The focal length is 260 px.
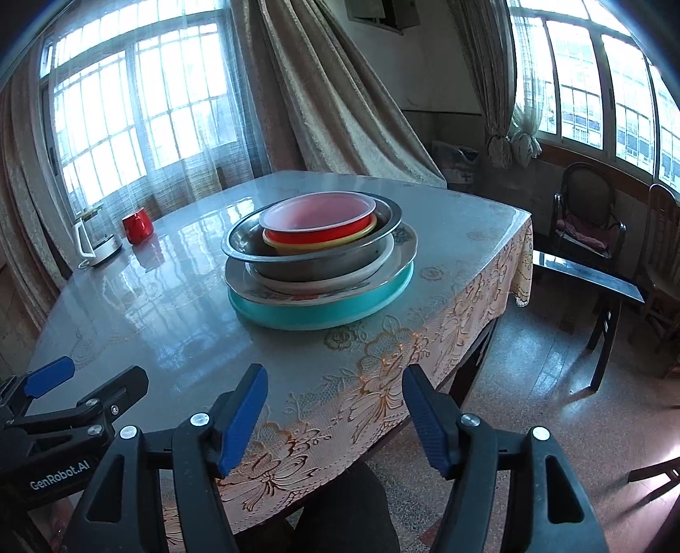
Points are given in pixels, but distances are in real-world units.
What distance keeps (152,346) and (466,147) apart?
95.09 inches

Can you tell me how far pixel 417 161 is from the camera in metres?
1.392

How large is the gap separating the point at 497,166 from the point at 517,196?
0.293 m

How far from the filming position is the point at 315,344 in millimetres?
209

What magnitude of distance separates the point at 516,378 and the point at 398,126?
1.475 m

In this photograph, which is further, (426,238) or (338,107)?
(338,107)

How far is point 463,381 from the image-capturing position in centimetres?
65.9

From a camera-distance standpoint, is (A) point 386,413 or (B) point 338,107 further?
(B) point 338,107

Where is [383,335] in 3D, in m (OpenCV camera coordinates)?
(0.039, 0.032, 0.207)

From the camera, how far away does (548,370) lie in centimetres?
93.4

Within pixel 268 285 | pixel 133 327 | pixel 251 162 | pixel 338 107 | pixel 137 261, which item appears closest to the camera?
pixel 268 285

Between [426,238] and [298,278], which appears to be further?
[426,238]

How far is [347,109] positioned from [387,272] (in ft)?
4.007

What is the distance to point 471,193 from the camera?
188.3 cm

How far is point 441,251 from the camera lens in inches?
11.77

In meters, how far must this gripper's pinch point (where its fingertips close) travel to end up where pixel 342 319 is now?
0.079

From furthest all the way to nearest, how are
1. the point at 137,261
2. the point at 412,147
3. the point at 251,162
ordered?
the point at 412,147, the point at 251,162, the point at 137,261

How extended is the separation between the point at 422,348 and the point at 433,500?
0.827 meters

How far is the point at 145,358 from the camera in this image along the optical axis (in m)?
0.216

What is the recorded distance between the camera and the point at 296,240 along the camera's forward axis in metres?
0.213

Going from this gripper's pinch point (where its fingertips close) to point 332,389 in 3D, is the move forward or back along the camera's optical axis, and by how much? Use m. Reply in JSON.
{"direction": "forward", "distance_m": 0.044}

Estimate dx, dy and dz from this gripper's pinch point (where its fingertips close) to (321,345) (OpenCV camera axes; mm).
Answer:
(-11, 3, 78)

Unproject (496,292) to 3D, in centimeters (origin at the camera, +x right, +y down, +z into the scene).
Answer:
(25.5, -0.6, 35.3)

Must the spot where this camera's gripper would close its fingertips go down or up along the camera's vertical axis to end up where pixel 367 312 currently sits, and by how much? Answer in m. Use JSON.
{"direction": "up", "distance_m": 0.023}

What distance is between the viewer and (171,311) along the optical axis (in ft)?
0.913

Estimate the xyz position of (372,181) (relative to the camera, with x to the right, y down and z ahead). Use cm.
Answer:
(9.9, -29.7, 62.0)

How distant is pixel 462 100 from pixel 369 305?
2.333m
